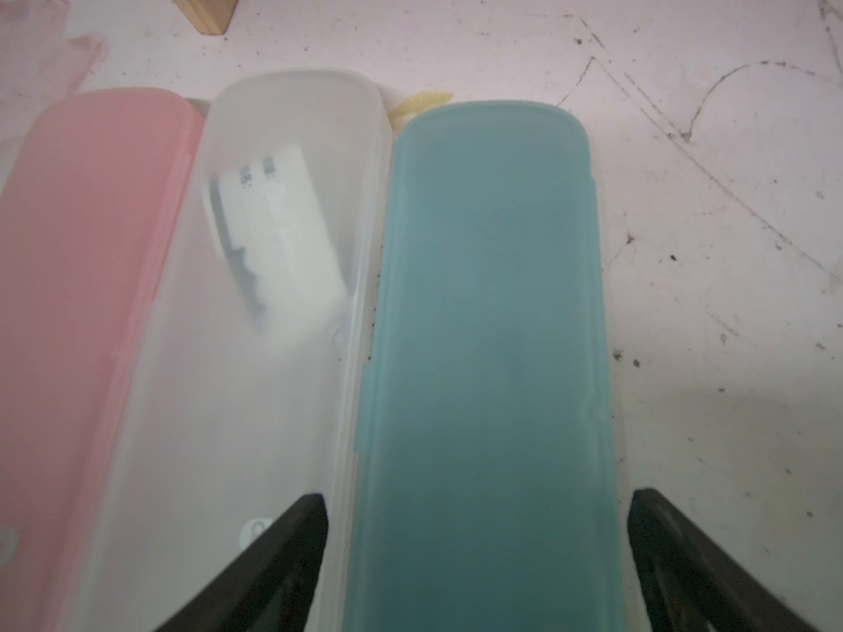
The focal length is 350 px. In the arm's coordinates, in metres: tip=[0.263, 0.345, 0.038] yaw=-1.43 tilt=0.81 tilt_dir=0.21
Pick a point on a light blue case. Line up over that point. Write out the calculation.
Light blue case: pixel (488, 306)
Going straight down, the gripper lands at: (481, 499)
Error right in the picture ≈ 0.003 m
Error up in the picture ≈ 0.056 m
Picture right, in the arm's axes = (cos(yaw), sin(yaw)) = (cos(-1.43), sin(-1.43)) = (0.140, -0.990)
Picture up, in the arm's axes = (-sin(yaw), cos(yaw)) = (0.990, 0.140)
Move = error right × picture right + error up × picture up = 0.003 × (0.140, -0.990) + 0.056 × (0.990, 0.140) = (0.056, 0.005) m
Target = tip + move = (0.263, 0.345) + (0.056, 0.005) = (0.319, 0.350) m
Distance to move = √(0.056² + 0.005²) = 0.056 m
Lined up before moving (within 0.02 m)? 0.056 ≥ 0.02, so no
